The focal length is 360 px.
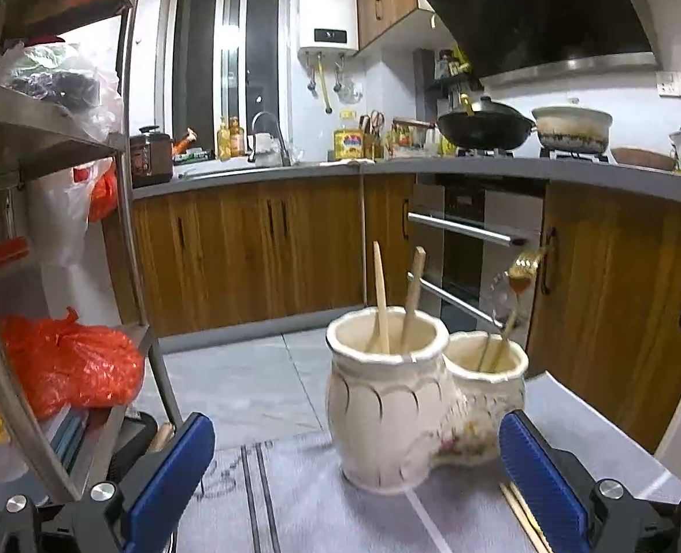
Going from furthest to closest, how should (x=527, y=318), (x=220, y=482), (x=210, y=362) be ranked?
(x=210, y=362) > (x=527, y=318) > (x=220, y=482)

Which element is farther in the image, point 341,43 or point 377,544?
point 341,43

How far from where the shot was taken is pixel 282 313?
1.680 metres

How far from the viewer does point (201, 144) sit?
1.969m

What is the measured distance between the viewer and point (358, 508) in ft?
0.770

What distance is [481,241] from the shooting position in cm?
88.4

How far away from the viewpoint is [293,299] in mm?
1676

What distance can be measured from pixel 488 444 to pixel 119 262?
5.230ft

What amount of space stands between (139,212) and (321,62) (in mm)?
1376

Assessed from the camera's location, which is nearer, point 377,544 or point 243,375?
point 377,544

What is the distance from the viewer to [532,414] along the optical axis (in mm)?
323

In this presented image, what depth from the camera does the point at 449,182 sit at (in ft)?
3.261

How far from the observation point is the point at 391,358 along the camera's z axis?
207mm

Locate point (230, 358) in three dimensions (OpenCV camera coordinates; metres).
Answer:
(-0.493, 0.358, 1.511)

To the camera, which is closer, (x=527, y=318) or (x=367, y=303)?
(x=527, y=318)

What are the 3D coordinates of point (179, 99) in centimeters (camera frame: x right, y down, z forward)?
(-99.2, -112.5, 185.3)

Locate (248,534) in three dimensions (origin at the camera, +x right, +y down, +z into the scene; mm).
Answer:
(-72, 189, 208)

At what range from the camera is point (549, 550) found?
0.165 metres

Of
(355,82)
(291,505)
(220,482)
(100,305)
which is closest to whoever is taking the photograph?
(291,505)

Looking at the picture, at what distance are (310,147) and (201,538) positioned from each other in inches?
81.78

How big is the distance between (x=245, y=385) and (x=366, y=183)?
101.2cm

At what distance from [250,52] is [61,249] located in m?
1.792

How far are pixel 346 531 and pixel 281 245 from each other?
1.444 meters
